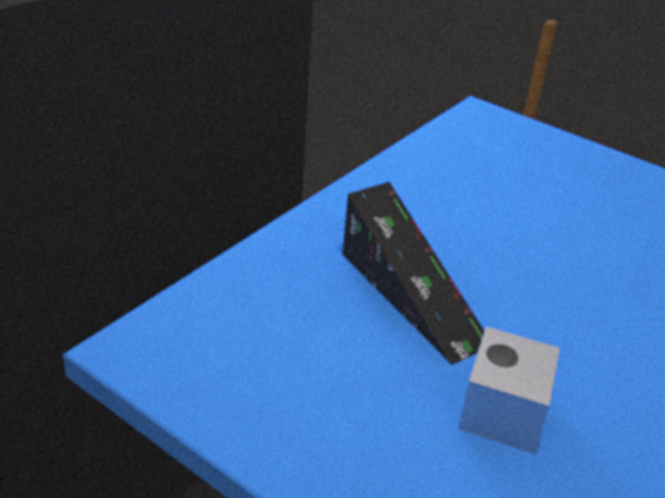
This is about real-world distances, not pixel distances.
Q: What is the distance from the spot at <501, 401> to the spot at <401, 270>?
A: 17.8cm
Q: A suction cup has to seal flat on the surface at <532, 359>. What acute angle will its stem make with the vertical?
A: 0°
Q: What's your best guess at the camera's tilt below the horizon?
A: 37°
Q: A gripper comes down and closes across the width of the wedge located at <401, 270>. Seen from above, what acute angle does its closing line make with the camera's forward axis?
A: 58°
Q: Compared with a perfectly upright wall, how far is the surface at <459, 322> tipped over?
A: 67°
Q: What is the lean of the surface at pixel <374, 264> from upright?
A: 0°
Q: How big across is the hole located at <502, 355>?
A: 2.7cm
